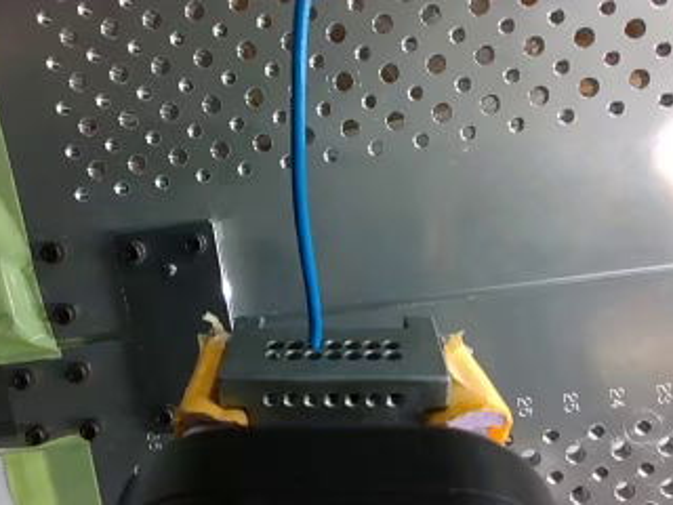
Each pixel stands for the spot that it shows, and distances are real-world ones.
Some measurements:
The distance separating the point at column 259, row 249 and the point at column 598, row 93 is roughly 6.3 in.
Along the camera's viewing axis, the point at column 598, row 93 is 10.5 in out.
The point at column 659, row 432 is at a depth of 11.2 in.
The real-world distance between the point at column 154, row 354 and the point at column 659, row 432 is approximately 9.2 in.
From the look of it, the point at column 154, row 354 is 11.9 in from the camera.
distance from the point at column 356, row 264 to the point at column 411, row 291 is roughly 1.1 in
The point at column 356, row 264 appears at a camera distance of 11.4 in.
